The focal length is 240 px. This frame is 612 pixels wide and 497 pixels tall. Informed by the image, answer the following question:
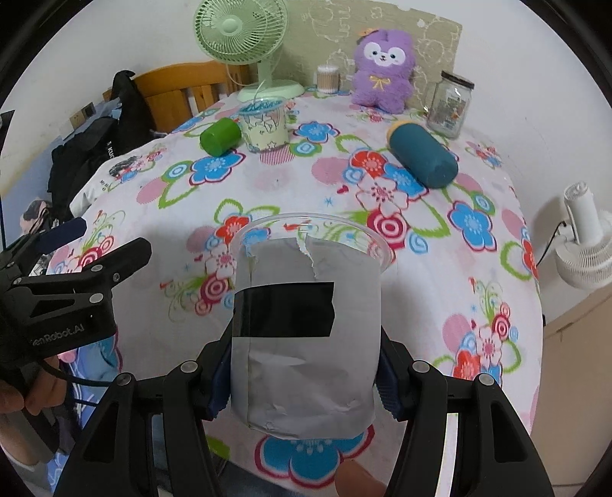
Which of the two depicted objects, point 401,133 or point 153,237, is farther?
point 401,133

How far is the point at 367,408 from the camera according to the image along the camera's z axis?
72 mm

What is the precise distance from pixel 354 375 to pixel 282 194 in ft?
0.769

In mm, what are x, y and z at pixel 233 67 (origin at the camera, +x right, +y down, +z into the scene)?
(-209, -569, 493)

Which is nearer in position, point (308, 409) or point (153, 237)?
point (308, 409)

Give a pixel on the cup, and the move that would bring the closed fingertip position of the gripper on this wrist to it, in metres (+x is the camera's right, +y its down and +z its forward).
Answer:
(306, 337), offset (0.000, -0.012, -0.055)

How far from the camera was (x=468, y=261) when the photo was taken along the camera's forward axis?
0.215 meters

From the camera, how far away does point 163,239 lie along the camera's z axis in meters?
0.240

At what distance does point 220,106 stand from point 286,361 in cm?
60.7

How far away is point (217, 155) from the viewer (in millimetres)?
321

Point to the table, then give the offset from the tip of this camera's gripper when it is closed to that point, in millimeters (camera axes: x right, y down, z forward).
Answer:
[440,306], offset (125, 6, 60)

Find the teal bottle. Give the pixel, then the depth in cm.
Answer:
[421, 157], 25.8 cm

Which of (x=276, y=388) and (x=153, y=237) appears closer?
(x=276, y=388)

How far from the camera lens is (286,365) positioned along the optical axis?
2.81 inches

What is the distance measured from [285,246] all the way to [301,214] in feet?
0.566

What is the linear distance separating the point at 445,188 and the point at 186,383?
35.5 centimetres

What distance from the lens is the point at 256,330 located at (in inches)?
3.02

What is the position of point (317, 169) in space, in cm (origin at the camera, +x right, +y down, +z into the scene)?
(1.8, -12.1, 29.5)

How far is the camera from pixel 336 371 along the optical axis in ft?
0.238

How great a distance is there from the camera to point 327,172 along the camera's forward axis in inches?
11.53
